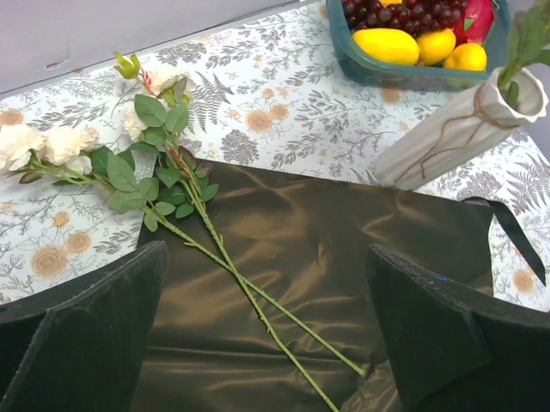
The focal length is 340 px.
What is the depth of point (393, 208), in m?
0.54
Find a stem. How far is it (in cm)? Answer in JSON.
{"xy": [161, 219], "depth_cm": 44.9}
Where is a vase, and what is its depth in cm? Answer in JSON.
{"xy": [476, 119], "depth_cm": 37.6}
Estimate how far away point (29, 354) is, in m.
0.07
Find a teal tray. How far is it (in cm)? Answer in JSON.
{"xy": [363, 69], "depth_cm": 57.3}
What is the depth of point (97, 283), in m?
0.10
